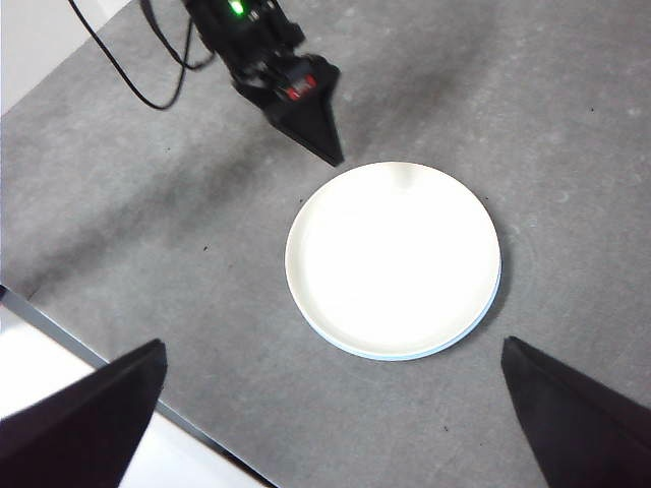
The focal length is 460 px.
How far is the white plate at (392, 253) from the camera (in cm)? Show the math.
True size ≈ 20.5 cm
Opposite edges: (285, 260), (499, 260)
Apparent size = 499 − 285 = 214 px
Depth = focal length × true size / apparent size = 460 × 20.5 / 214 = 44.1 cm
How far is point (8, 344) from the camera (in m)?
0.505
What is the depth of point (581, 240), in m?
0.436
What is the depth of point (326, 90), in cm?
37.5
